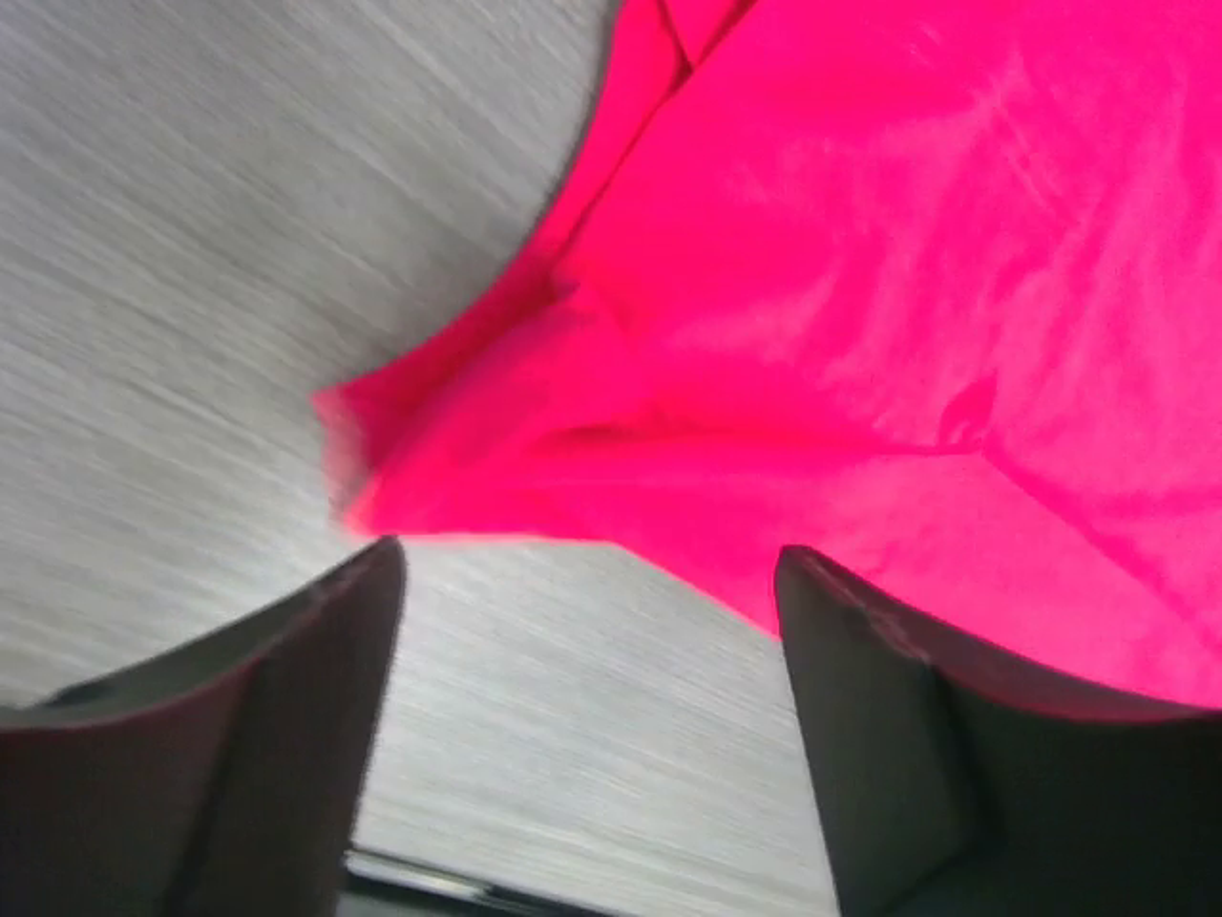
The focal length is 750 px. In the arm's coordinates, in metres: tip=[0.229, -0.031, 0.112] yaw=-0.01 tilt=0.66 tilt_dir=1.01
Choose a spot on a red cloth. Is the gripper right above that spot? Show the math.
Red cloth: at (863, 295)
Where the gripper would land: (484, 431)
Gap right in the picture: about 0.138 m
Gap up in the picture: about 0.036 m
Picture right, in the arm's axes = (cos(yaw), sin(yaw)) = (cos(-0.01), sin(-0.01)) = (1.000, -0.010)
Picture up, in the arm's axes = (-sin(yaw), cos(yaw)) = (0.010, 1.000)
Move = gap right * picture right + gap up * picture up = 0.138 * (1.000, -0.010) + 0.036 * (0.010, 1.000) = (0.138, 0.035) m
Target = tip + move = (0.229, -0.031) + (0.138, 0.035) = (0.367, 0.004) m
Distance to move = sqrt(0.138^2 + 0.035^2) = 0.142 m
Lined up (within 0.02 m)? 0.142 >= 0.02, so no
